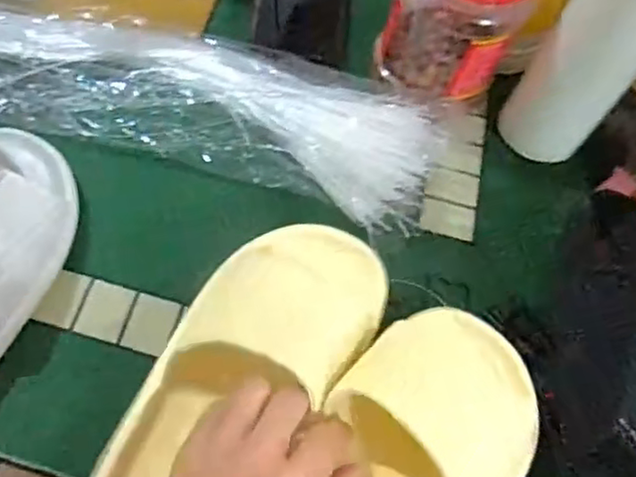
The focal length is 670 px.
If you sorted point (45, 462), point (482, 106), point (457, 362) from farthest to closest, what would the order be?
point (482, 106)
point (457, 362)
point (45, 462)

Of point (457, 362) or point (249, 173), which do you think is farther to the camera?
point (249, 173)

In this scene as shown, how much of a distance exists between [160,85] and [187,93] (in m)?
0.023

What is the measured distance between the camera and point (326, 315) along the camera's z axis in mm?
419

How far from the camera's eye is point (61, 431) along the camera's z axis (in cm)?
37.3

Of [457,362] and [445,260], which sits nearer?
[457,362]

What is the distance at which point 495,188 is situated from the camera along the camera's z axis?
54.1 cm

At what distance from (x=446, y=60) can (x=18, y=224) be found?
1.092ft

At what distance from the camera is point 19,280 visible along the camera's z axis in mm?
380

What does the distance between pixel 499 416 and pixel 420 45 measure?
286 mm

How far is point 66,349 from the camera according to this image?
39.3 centimetres

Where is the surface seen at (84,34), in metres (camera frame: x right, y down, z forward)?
(-0.183, -0.158, 0.502)

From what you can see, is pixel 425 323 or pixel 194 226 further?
pixel 194 226

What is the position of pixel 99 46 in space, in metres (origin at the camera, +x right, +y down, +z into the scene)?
(-0.173, -0.150, 0.508)

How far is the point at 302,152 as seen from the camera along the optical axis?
19.06 inches

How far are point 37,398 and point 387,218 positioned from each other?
258mm

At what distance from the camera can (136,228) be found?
1.473 ft

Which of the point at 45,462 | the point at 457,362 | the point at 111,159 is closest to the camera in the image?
the point at 45,462

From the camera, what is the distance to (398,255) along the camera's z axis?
0.476 metres

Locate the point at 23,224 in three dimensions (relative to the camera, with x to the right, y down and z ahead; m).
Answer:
(-0.183, -0.009, 0.391)

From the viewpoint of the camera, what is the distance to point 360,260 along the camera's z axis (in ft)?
1.431

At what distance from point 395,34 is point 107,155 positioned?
0.805 ft

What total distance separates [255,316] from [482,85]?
0.868 ft
